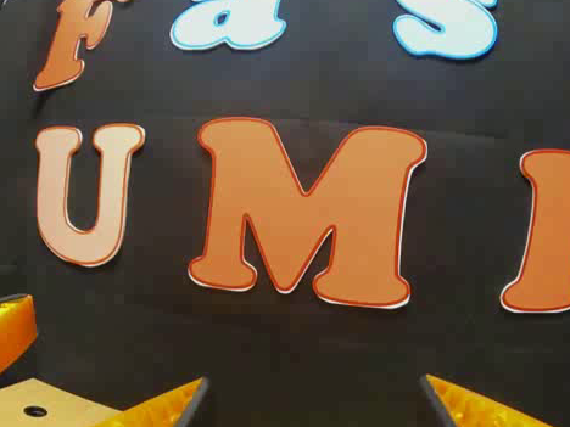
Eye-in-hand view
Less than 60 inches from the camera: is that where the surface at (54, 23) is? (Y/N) Y.
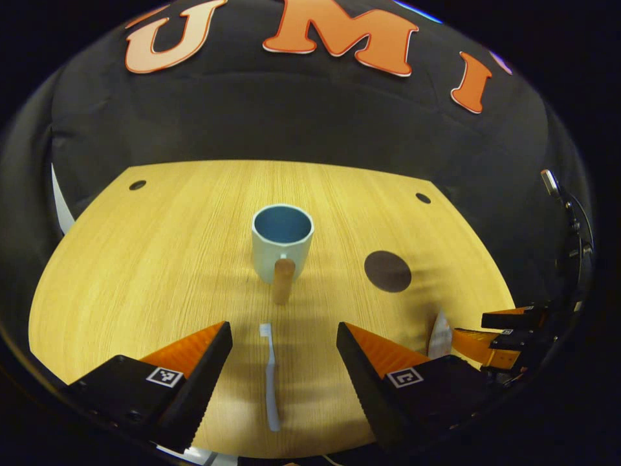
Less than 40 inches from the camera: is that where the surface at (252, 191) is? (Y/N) Y.
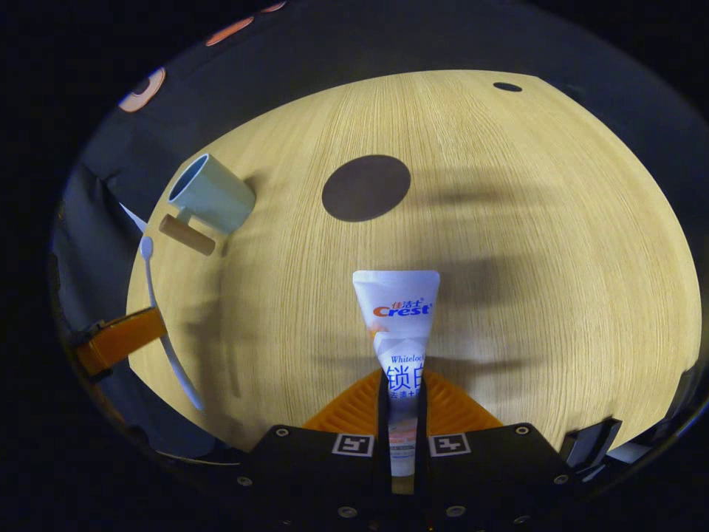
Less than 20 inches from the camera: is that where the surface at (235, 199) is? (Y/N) Y.
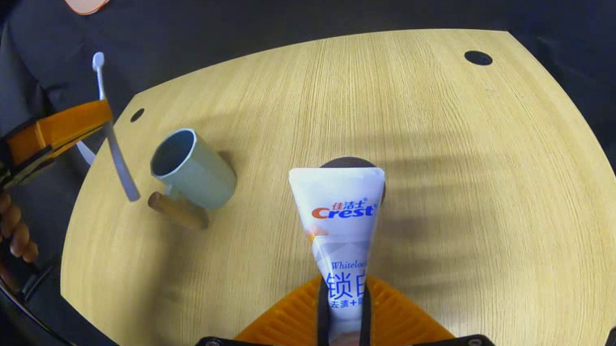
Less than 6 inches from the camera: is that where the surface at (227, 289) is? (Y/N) N.
